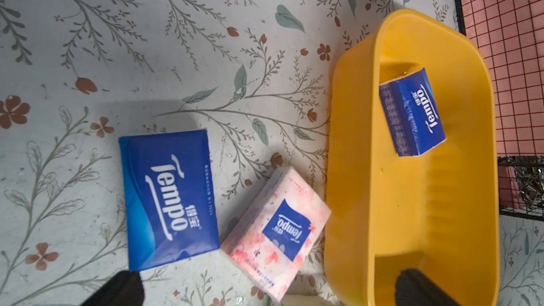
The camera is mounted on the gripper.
Q1. If the image is turned a quarter turn clockwise, does the pink packet at (x=269, y=243) end up lower or higher than the dark blue Tempo packet at (x=166, y=164)?
A1. lower

Q2. Which way should I push the dark blue Tempo packet at (x=166, y=164) to get it farther from the pink packet at (x=269, y=243): left or right, from the camera's view?
A2. left

